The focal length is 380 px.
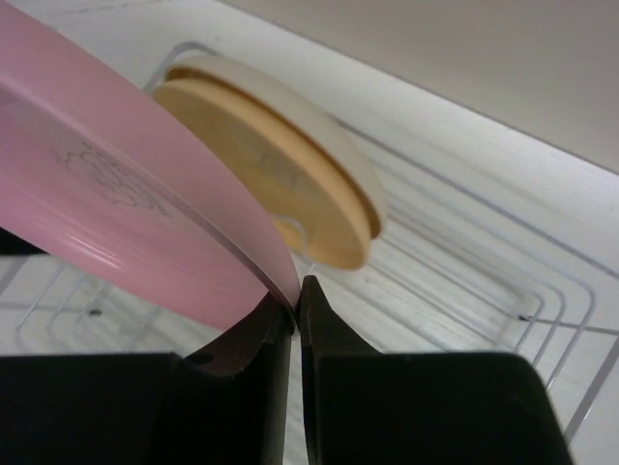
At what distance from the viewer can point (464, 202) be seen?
381mm

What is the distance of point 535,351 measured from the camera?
34.6 cm

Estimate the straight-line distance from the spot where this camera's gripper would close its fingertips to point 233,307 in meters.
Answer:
0.063

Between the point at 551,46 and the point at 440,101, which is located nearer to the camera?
the point at 551,46

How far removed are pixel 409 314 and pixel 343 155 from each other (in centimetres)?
20.0

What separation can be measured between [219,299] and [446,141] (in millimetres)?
301

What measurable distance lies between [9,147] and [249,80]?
115mm

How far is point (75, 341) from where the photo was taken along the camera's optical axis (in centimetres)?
39.9

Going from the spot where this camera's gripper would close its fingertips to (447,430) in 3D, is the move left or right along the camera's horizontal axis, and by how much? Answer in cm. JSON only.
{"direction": "right", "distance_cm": 1.6}

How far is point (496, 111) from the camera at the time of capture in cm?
38.8

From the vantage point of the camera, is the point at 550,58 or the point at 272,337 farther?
the point at 550,58

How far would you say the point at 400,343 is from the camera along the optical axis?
361 mm

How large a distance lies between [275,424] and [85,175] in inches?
5.12

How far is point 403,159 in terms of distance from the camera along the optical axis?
15.50 inches

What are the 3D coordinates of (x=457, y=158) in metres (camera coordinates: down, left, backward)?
(-0.079, -0.150, -0.390)

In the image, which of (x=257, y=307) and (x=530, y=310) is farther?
(x=530, y=310)

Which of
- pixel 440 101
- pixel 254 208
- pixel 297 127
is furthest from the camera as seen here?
pixel 440 101

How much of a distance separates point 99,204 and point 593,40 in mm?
334

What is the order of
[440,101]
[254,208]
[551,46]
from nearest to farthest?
[254,208] → [551,46] → [440,101]

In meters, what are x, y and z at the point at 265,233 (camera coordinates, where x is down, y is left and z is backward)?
(0.000, 0.013, -0.109)

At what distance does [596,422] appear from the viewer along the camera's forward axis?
32.9cm

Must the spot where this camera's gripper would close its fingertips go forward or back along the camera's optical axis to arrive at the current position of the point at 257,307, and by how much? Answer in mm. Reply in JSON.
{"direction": "back", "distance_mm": 42}

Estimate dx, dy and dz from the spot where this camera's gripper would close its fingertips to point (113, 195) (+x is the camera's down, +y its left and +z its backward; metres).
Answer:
(-0.036, 0.079, -0.012)

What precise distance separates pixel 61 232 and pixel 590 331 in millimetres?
419

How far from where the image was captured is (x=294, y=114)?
0.210m

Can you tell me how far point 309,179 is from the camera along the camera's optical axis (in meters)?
0.225

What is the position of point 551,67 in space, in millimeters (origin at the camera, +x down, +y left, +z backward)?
(-136, -194, -305)
